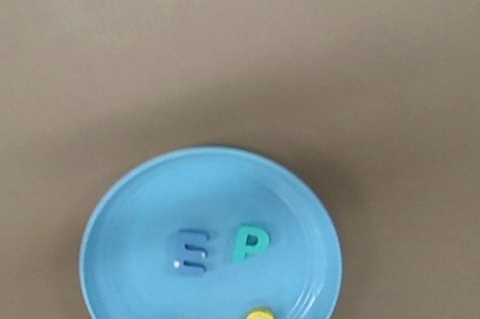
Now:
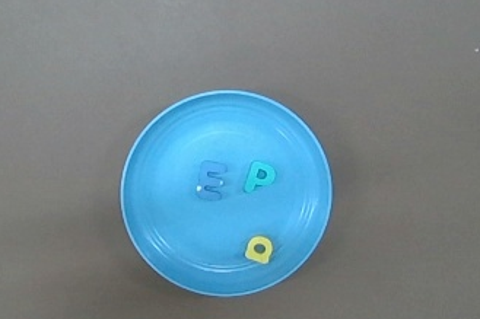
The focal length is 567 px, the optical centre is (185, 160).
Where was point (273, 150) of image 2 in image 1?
[264, 210]
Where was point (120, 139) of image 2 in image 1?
[75, 212]
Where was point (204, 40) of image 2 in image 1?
[163, 82]
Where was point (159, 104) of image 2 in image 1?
[117, 166]
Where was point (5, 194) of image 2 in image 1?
out of view
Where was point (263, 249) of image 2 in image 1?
out of view
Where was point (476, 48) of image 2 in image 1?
out of view
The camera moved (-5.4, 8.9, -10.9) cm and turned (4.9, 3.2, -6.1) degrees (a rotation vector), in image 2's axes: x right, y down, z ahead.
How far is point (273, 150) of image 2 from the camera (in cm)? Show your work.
Same point in image 1: (264, 210)
Lens distortion: small
Corrected for the turn = (264, 210) rotated by (-4.9, -3.2, 6.1) degrees = (224, 265)
Parallax in y = 265 - 150 = 115 px
Pixels from centre = 265 - 160 = 105 px
Depth = (focal length * move down - pixels from centre * move ahead) / parallax = (567 * 8.9 - 105 * (-10.9)) / 115 = (5046.3 - (-1144.5)) / 115 = 6190.8 / 115 = 53.8 cm
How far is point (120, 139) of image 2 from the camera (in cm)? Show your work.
Same point in image 1: (75, 212)
Lens distortion: small
Corrected for the turn = (75, 212) rotated by (-4.9, -3.2, 6.1) degrees = (33, 248)
Parallax in y = 248 - 139 = 109 px
Pixels from centre = 248 - 160 = 88 px
Depth = (focal length * move down - pixels from centre * move ahead) / parallax = (567 * 8.9 - 88 * (-10.9)) / 109 = (5046.3 - (-959.2)) / 109 = 6005.5 / 109 = 55.1 cm
